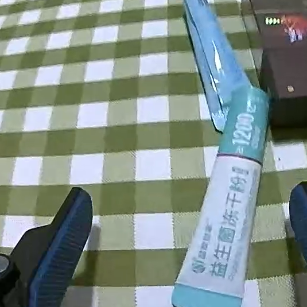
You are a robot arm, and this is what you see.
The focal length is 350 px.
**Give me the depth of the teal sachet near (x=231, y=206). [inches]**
4.9 in

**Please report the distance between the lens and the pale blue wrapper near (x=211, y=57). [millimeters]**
161 mm

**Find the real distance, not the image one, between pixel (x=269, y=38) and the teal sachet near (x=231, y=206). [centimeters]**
7.8 cm

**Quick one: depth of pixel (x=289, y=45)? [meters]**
0.143 m

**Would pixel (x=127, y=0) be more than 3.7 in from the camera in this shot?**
yep

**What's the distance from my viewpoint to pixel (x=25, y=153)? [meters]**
0.157 m

